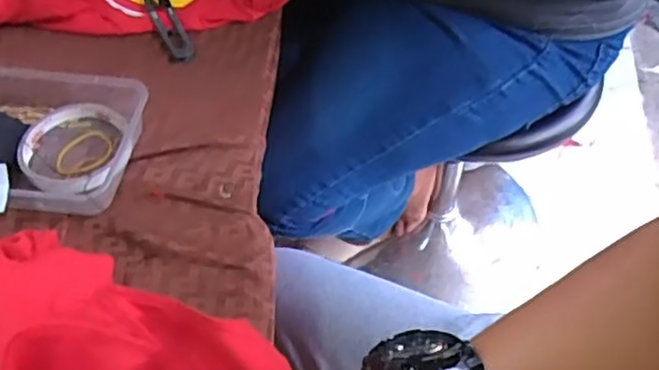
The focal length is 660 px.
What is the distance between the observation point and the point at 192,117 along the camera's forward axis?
548 millimetres

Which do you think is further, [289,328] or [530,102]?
[530,102]

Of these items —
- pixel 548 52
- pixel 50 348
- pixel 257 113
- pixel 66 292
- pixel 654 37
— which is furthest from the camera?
pixel 654 37

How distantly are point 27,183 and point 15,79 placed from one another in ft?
0.334

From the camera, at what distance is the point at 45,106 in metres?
0.557

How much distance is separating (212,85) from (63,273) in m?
0.221

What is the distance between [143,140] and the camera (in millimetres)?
541

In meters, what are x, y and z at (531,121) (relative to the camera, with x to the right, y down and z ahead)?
(0.228, -0.072, 0.749)

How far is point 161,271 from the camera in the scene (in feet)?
1.550

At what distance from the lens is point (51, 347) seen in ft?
1.089

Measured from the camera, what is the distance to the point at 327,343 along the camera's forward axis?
57.1cm

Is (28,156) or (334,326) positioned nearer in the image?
(28,156)

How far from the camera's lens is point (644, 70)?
4.760ft

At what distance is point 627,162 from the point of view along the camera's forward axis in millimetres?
1343

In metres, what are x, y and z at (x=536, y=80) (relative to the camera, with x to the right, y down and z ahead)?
(0.222, -0.112, 0.709)

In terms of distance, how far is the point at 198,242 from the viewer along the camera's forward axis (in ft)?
1.574

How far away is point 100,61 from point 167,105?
0.086 metres

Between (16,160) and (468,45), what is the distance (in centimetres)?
44.1

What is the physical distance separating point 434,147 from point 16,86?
1.377 ft

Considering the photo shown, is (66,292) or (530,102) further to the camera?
(530,102)

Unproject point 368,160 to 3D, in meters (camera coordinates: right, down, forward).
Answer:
(0.042, -0.027, 0.716)

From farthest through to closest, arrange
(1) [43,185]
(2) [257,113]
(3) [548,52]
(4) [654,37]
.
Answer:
1. (4) [654,37]
2. (3) [548,52]
3. (2) [257,113]
4. (1) [43,185]

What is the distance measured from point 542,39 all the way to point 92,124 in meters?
0.464
